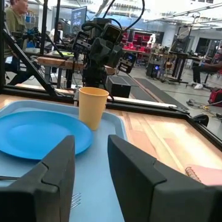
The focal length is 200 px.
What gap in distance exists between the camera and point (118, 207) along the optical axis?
1.055 ft

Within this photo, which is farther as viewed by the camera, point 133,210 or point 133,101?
point 133,101

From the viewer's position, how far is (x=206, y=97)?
528.9cm

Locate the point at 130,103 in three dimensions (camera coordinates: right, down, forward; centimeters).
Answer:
(7.3, -3.1, 82.6)

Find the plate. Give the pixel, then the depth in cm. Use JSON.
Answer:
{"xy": [38, 133], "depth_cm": 47.9}

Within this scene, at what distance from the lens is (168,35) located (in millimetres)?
5653

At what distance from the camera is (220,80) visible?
546.7cm

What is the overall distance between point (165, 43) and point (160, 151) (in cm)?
568.1

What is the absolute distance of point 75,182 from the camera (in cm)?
35.2

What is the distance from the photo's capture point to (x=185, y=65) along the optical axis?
19.160 ft

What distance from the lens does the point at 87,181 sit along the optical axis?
1.187 feet

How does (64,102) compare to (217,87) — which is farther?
(217,87)

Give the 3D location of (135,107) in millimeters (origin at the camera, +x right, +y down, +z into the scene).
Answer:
(91, -13, 789)

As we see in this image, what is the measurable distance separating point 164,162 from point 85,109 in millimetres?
225

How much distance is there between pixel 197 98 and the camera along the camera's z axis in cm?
504.1

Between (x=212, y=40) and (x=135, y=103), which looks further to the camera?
(x=212, y=40)

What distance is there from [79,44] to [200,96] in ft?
16.96

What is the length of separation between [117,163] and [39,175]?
4.4cm
